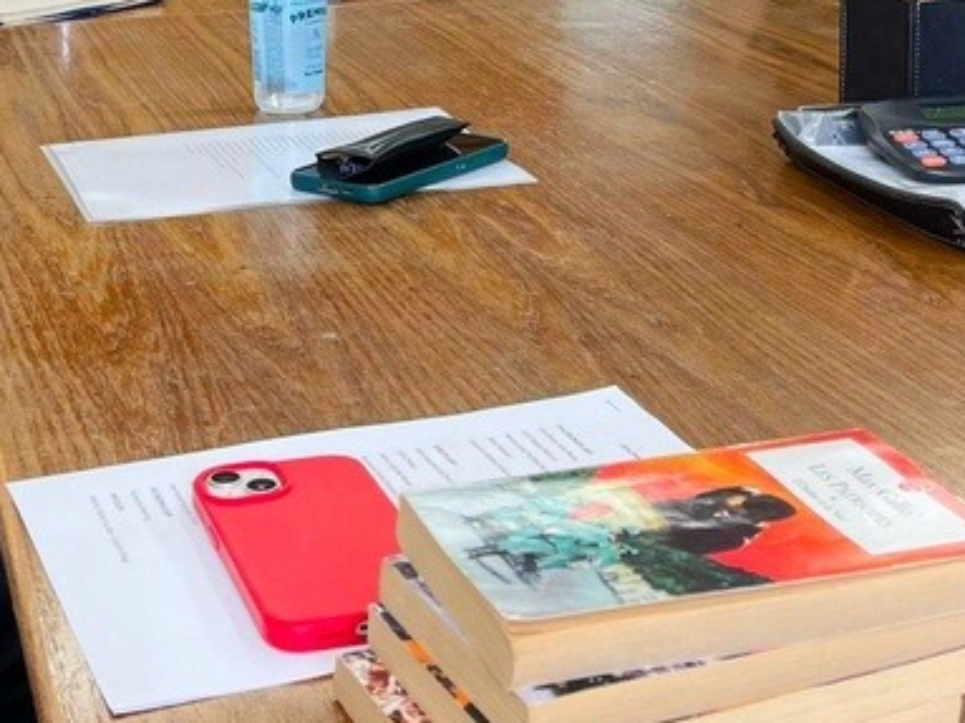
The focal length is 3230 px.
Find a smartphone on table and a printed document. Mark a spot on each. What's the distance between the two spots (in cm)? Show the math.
Smartphone on table: at (406, 170), depth ~ 188.7 cm
Printed document: at (190, 590), depth ~ 135.2 cm
Offset across the image ~ 20.1 cm
Depth offset = 188.7 - 135.2 = 53.5 cm
Total distance = sqrt(offset across the image**2 + depth offset**2) = sqrt(20.1**2 + 53.5**2) = 57.2 cm
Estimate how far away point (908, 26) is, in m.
1.920
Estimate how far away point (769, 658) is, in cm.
120.6
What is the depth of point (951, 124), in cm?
186.2
